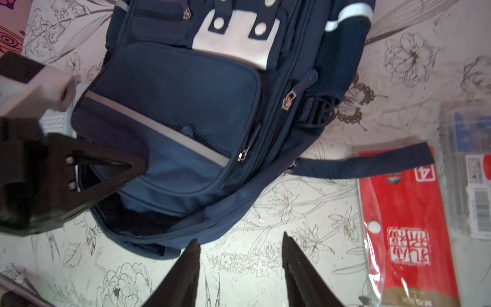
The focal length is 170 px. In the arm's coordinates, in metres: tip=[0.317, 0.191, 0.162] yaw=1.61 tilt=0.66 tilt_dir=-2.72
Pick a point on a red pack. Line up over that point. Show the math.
Red pack: pixel (411, 276)
Where the gripper would land: (272, 206)
Gap right in the image ≈ 0.151 m
Gap up in the image ≈ -0.062 m
Image right, in the arm's axes = (cos(yaw), sin(yaw)) = (cos(1.61), sin(1.61)) = (-0.039, 0.999)
Image up, in the arm's axes = (-sin(yaw), cos(yaw)) = (-0.999, -0.039)
Move = gap right * image right + gap up * image up = 0.151 * (-0.039, 0.999) + (-0.062) * (-0.999, -0.039) = (0.056, 0.153) m
Goal = tip + move = (0.317, 0.191) + (0.056, 0.153) = (0.373, 0.344) m
Length of the move = sqrt(0.056^2 + 0.153^2) = 0.163 m
Lined up to begin with (within 0.02 m)? 0.163 >= 0.02, so no
